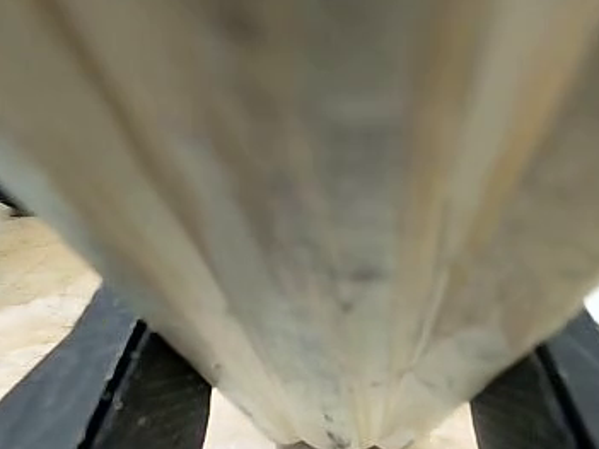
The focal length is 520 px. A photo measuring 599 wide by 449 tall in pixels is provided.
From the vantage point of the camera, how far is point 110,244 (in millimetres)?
57

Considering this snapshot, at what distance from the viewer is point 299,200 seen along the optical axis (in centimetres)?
4.9

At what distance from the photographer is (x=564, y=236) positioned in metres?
0.051

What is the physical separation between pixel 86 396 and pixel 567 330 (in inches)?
2.30

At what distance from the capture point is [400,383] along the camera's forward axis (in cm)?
7.1

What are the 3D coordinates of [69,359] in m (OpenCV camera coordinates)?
(-0.028, 0.016, 0.066)

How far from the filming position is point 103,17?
3.9 centimetres

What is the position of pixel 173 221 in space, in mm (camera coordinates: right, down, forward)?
(-13, 0, 54)

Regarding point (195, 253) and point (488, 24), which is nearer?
point (488, 24)

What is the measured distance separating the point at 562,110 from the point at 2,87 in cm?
4.5

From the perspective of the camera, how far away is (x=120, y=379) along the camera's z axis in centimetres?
6.4

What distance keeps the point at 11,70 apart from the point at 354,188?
29 millimetres

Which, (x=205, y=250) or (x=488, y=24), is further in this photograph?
(x=205, y=250)

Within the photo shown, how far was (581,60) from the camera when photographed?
1.48 inches

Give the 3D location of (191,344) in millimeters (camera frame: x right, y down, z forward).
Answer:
(-14, 16, 71)

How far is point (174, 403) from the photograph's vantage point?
0.239ft

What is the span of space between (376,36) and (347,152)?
1.1 centimetres

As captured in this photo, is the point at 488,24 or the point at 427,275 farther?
the point at 427,275

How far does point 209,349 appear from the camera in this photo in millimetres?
71

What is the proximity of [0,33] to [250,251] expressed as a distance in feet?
0.094
